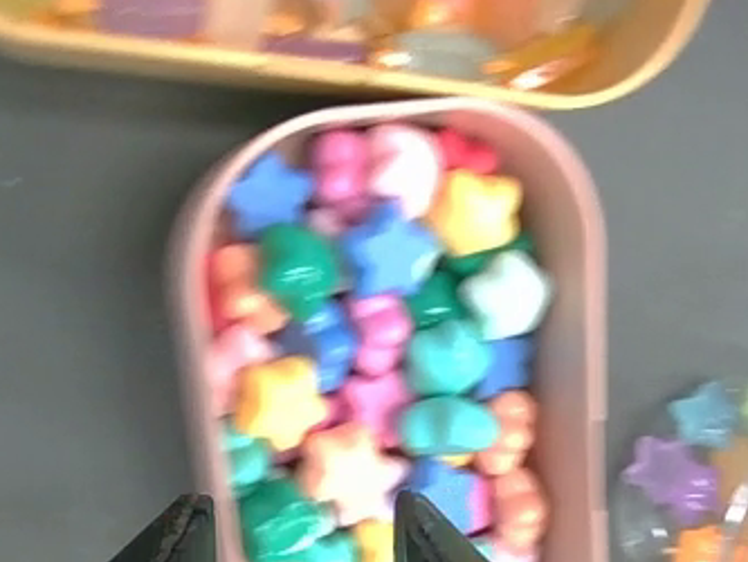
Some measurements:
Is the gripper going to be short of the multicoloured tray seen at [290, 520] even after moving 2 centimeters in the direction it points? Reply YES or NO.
YES
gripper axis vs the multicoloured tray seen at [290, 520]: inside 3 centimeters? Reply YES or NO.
NO
